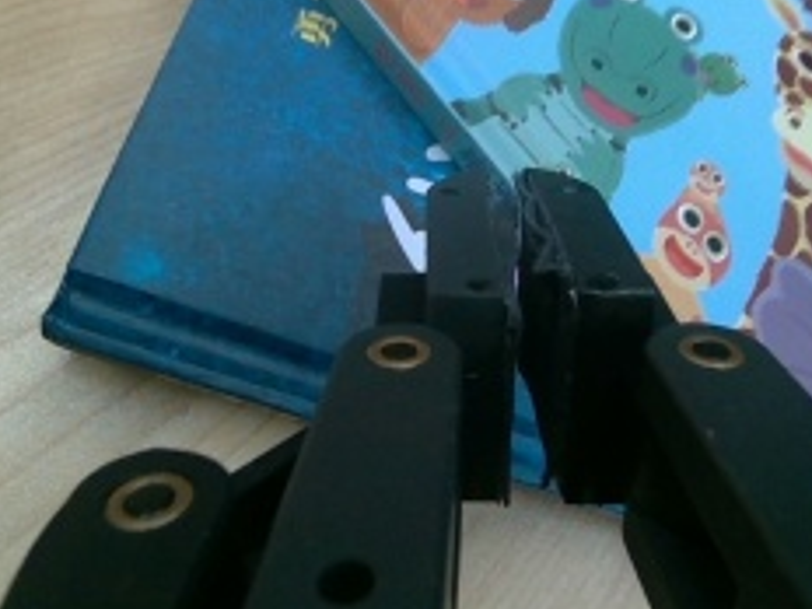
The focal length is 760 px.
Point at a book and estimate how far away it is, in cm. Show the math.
Pixel: (257, 215)
Opposite edges: (189, 379), (353, 38)
Span in the image = sqrt((353 - 189)^2 + (379 - 38)^2) = 378 px
Actual span ≈ 6.8 cm
Distance = focal length * actual span / span in the image = 760 * 6.8 / 378 = 13.7 cm
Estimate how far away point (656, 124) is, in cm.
14.7
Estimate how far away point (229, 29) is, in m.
0.14
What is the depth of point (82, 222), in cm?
13.5
